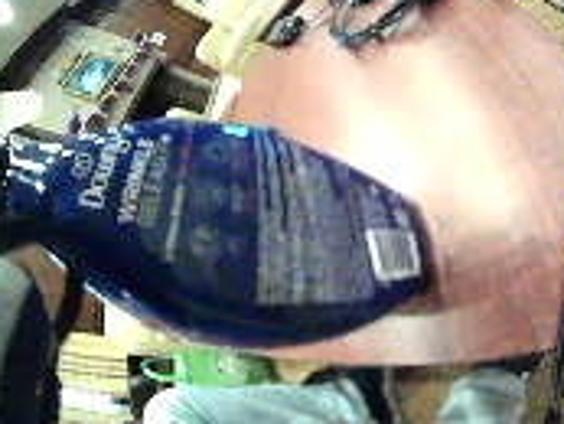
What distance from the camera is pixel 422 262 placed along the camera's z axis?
0.143m

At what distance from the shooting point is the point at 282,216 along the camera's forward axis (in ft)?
0.342

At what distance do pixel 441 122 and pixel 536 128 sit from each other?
75 mm

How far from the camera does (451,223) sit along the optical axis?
5.80 inches

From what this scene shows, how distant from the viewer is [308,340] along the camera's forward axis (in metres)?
0.104

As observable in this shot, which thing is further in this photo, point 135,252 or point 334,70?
point 334,70

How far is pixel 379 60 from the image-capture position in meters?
0.250

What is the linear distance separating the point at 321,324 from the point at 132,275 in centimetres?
7.2

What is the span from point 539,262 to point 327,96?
0.975 ft

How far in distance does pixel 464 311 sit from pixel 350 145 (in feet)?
0.612

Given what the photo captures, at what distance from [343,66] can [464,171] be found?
23.2 centimetres

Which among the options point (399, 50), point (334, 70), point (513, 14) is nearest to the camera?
point (513, 14)

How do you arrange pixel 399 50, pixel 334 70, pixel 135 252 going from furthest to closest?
pixel 334 70 > pixel 399 50 > pixel 135 252

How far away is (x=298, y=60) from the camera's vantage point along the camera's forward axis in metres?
0.442

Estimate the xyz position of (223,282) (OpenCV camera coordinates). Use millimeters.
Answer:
(-19, 22, 84)

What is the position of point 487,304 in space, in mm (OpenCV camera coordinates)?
(112, 56, 114)

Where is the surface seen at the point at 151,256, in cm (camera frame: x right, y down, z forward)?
(-4.0, 1.4, 7.5)

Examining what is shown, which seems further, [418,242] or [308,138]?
[308,138]

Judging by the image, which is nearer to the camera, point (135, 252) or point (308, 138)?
point (135, 252)

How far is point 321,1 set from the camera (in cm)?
46.6

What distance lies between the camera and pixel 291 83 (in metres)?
0.428

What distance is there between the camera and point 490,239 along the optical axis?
0.122m

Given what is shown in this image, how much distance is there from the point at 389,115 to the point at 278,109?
0.255 m
